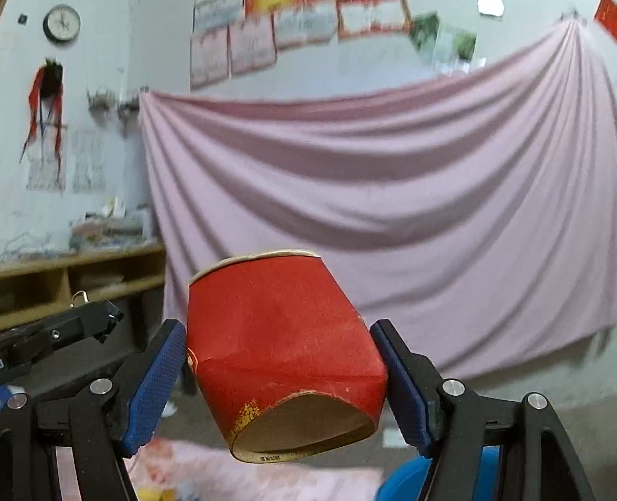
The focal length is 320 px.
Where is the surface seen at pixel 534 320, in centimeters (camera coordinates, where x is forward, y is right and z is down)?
(80.5, 73.7, 22.8)

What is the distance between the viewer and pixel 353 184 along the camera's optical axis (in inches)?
38.36

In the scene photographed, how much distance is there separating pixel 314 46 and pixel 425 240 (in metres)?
0.79

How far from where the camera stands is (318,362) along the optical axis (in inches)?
3.67

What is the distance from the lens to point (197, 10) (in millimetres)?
1096

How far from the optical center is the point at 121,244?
3.140ft

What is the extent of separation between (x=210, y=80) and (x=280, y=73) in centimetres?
31.4

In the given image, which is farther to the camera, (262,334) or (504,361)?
(504,361)

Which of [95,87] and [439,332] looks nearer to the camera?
[439,332]

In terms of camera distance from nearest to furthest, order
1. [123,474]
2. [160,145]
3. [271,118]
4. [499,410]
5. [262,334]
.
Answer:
[123,474] → [499,410] → [262,334] → [271,118] → [160,145]

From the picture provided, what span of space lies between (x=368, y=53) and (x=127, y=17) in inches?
52.08

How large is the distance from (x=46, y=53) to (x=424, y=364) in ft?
5.03

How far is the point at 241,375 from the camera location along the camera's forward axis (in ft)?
0.29

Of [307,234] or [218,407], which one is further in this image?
[307,234]

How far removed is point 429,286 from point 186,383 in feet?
3.60

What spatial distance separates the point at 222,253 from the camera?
1049 mm

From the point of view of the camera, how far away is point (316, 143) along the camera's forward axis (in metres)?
0.96

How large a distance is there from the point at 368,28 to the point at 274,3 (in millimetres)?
421

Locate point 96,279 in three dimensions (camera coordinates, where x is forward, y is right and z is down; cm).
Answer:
(91.2, -72.8, 10.8)

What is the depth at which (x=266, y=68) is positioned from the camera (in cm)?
104.7

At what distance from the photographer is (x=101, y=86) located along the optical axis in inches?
42.83

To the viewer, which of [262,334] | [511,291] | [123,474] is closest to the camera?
[123,474]

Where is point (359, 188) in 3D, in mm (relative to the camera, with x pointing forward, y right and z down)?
(968, 163, -194)
